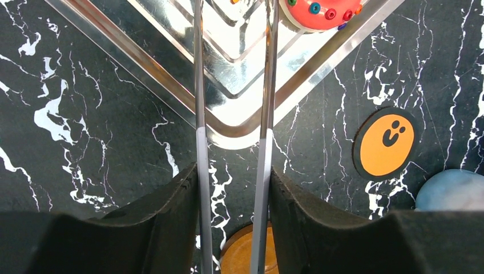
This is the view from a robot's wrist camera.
How far left or right should I steer the arm to line up with the red donut at (315,15)? No need to be exact. Tell me briefly. Answer: Probably 62 millimeters right.
So how far away from us is the red donut at (315,15) in this picture? No need to be exact. Tell me briefly. Answer: Roughly 189 millimeters from the viewpoint.
